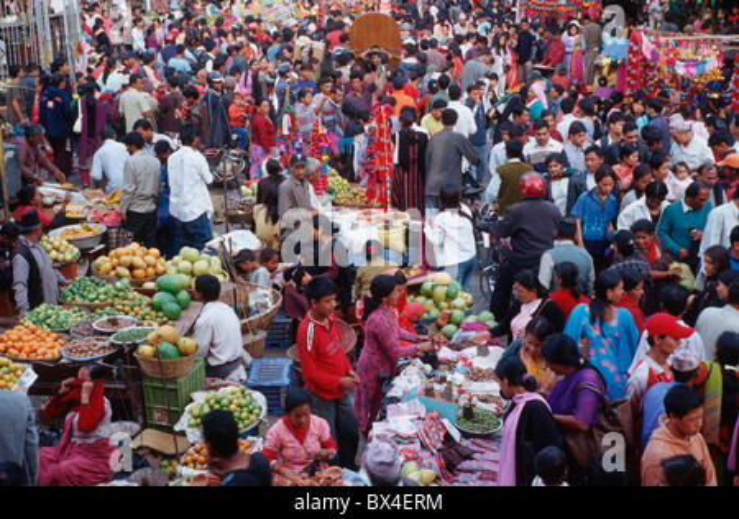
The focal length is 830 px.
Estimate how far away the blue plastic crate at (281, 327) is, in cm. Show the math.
Opposite edges: (280, 311), (279, 348)
Actual span: about 35.6 cm
Span in the image = sqrt((280 - 279)^2 + (348 - 311)^2) = 37 px
Depth = focal length * actual span / span in the image = 830 * 35.6 / 37 = 798.6 cm
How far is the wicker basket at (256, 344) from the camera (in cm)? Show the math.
Opposite edges: (255, 330), (255, 358)
Actual span: about 24.6 cm
Span in the image = 358 - 330 = 28 px
Depth = focal length * actual span / span in the image = 830 * 24.6 / 28 = 729.2 cm
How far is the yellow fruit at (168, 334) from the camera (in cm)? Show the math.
Opposite edges: (155, 333), (179, 333)
Actual span: about 17.7 cm
Span in the image = 179 - 155 = 24 px
Depth = focal length * actual span / span in the image = 830 * 17.7 / 24 = 612.1 cm
